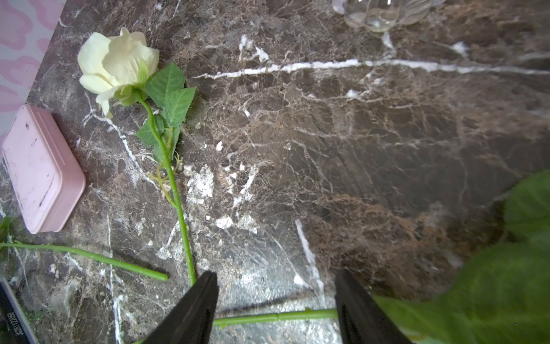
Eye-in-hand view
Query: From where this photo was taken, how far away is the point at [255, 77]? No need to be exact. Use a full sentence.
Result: From where the picture was taken, the point at [255, 77] is about 19 cm away.
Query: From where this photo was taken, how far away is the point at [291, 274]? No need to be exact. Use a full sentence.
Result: From where the picture was taken, the point at [291, 274] is about 15 cm away.
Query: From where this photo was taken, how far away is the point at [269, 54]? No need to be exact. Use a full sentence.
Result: From where the picture was taken, the point at [269, 54] is about 19 cm away.
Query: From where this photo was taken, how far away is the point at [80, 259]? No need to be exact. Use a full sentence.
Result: From where the picture was taken, the point at [80, 259] is about 25 cm away.
